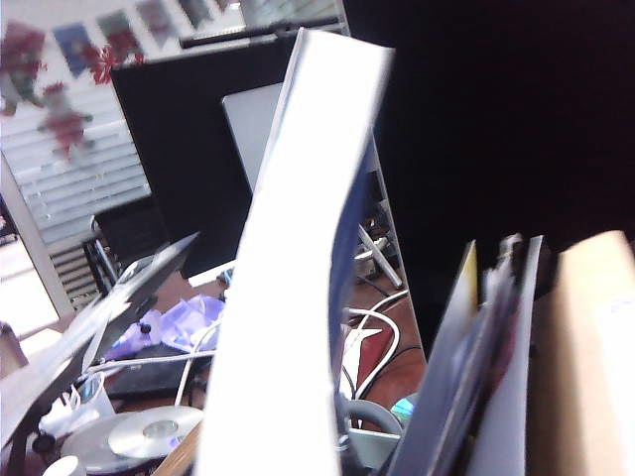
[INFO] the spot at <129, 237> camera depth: 2422 mm.
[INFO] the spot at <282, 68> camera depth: 912 mm.
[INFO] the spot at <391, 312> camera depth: 850 mm.
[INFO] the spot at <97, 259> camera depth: 2362 mm.
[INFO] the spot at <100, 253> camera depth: 2345 mm.
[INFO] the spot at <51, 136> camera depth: 2329 mm.
